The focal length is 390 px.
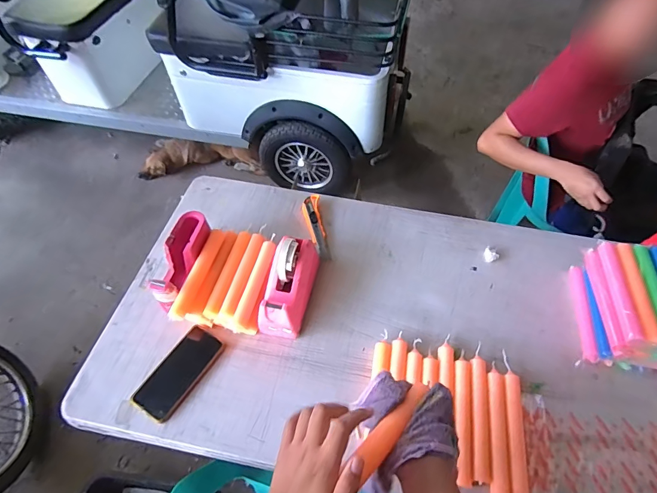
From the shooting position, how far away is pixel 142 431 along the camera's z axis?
0.670 metres

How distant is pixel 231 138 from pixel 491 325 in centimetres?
149.1

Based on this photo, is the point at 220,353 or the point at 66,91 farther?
the point at 66,91

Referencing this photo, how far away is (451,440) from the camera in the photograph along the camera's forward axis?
43.3cm

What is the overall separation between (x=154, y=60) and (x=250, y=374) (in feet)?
5.942

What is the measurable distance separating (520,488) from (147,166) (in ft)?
6.491

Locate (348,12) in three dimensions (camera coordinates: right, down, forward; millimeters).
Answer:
(73, -827, 1392)

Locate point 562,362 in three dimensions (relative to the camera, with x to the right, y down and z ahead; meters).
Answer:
(0.434, 0.216, 0.704)

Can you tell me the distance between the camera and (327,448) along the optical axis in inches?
14.83

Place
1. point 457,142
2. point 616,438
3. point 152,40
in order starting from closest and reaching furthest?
point 616,438
point 152,40
point 457,142

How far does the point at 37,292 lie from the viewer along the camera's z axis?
1629mm

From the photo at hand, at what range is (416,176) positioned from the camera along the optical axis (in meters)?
1.962

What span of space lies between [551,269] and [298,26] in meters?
1.083

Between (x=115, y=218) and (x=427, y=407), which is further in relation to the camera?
(x=115, y=218)

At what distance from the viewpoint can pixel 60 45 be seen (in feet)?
5.374

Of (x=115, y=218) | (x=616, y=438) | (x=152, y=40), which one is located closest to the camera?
(x=616, y=438)

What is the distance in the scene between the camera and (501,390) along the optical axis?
0.662 meters

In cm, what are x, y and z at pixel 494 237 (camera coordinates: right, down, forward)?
(38.1, -2.0, 87.8)

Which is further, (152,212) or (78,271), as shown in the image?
(152,212)

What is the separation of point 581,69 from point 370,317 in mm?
835

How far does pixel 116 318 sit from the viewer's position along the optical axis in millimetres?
795

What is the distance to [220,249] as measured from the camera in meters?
0.810

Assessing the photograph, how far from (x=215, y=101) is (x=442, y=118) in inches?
49.33
